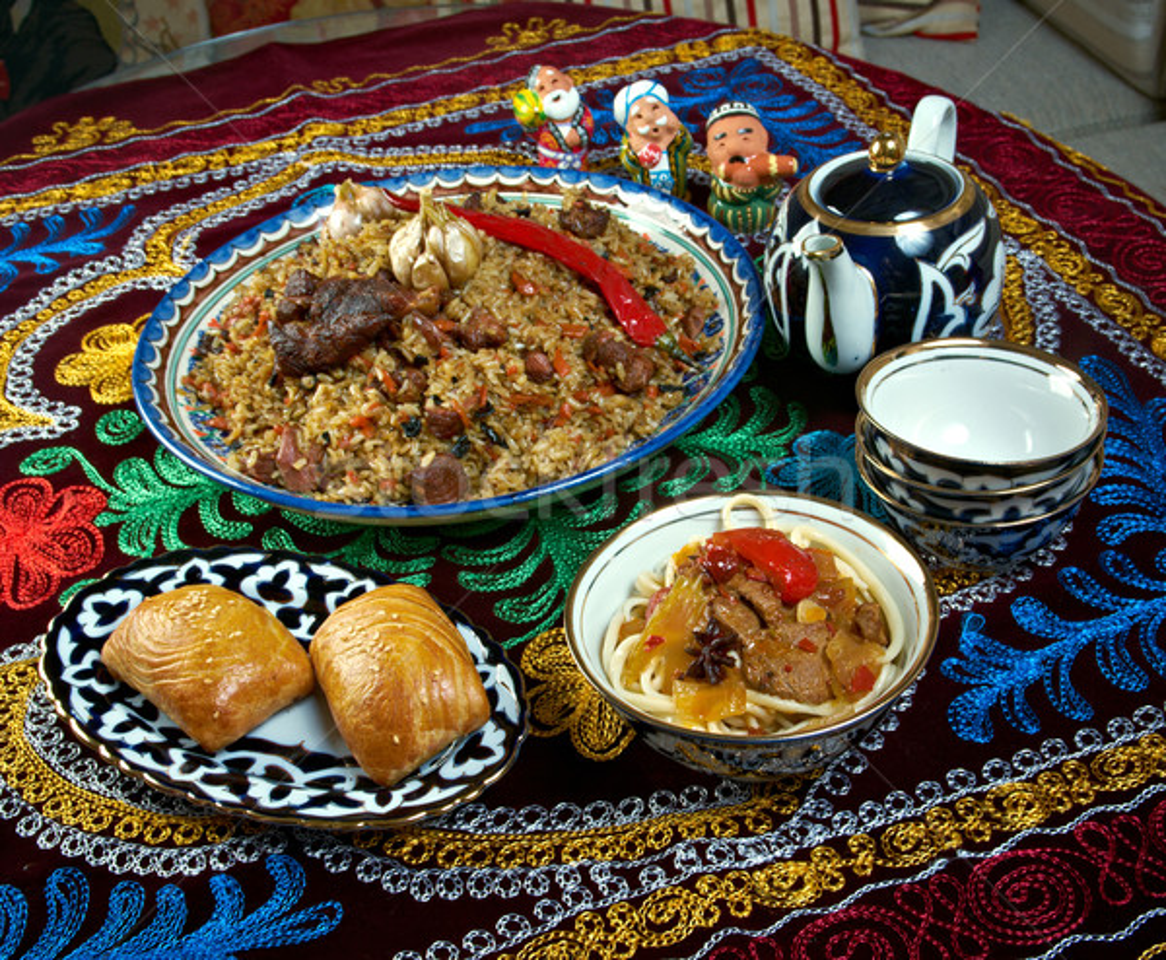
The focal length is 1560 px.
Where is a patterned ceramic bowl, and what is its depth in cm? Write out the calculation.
Position in the image: (706, 521)
Endpoints: (566, 622), (935, 634)
Apparent size = √((935 − 566)² + (634 − 622)²) = 369 px
True size ≈ 17.2 cm
Depth = focal length × true size ÷ apparent size = 1560 × 17.2 ÷ 369 = 72.7 cm
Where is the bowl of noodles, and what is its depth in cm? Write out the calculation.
Position in the image: (753, 630)
Endpoints: (566, 634), (935, 626)
Apparent size = √((935 − 566)² + (634 − 626)²) = 369 px
True size ≈ 17.1 cm
Depth = focal length × true size ÷ apparent size = 1560 × 17.1 ÷ 369 = 72.3 cm
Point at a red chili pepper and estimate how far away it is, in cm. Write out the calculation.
Position in the image: (580, 263)
Endpoints: (385, 193), (688, 356)
Apparent size = √((688 − 385)² + (356 − 193)²) = 344 px
True size ≈ 21.2 cm
Depth = focal length × true size ÷ apparent size = 1560 × 21.2 ÷ 344 = 96.1 cm
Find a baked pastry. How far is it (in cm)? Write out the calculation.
Position in the image: (208, 661)
Endpoints: (109, 636), (313, 688)
Apparent size = √((313 − 109)² + (688 − 636)²) = 211 px
True size ≈ 9.8 cm
Depth = focal length × true size ÷ apparent size = 1560 × 9.8 ÷ 211 = 72.5 cm
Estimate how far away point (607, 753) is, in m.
0.738
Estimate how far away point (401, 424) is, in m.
0.873
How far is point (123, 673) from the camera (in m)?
0.737
